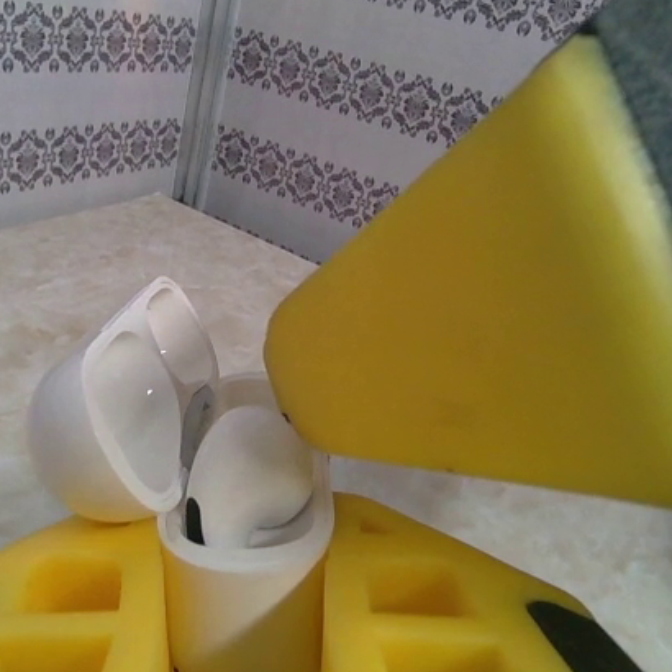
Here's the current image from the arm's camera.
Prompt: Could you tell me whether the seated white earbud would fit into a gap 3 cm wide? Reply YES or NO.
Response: YES

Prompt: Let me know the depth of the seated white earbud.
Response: 7.5 cm

